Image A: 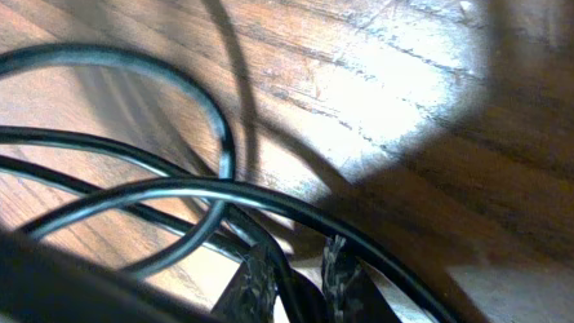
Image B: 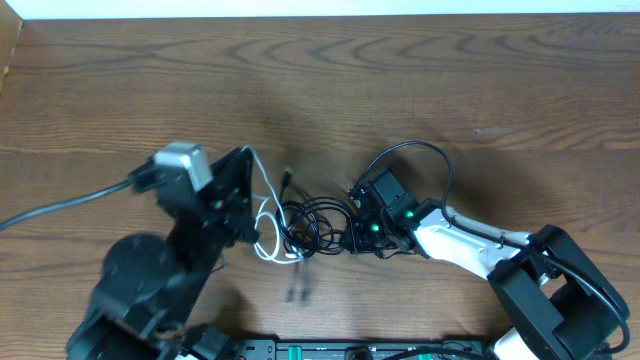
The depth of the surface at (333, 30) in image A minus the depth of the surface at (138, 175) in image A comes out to -5.9 cm.
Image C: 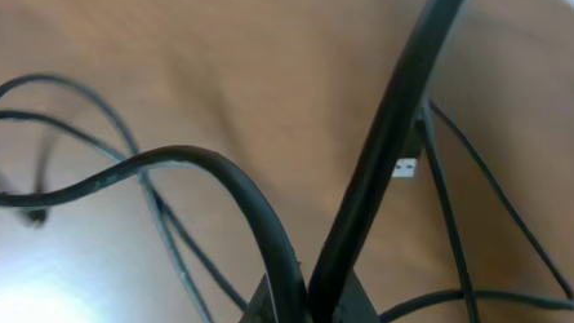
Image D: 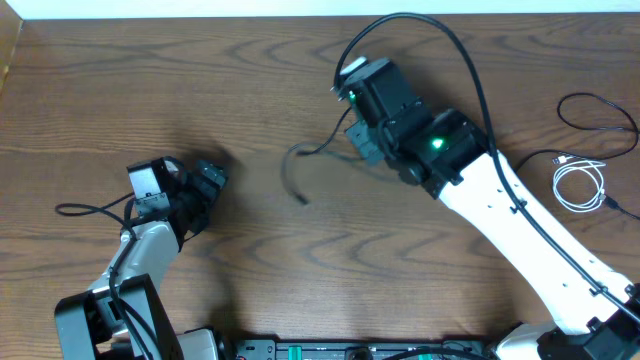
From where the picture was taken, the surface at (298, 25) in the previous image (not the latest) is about 37.7 cm away.
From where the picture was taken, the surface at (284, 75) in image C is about 36.9 cm away.
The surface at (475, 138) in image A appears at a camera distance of 6.7 cm.
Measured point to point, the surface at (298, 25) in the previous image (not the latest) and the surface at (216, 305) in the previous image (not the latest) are 24.9 cm apart.
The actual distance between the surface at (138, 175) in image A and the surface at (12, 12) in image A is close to 7.5 cm.
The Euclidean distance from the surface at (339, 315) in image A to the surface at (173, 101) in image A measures 6.9 cm.
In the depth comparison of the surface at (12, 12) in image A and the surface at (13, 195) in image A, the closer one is the surface at (12, 12) in image A.
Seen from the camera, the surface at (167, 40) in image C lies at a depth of 34.9 cm.
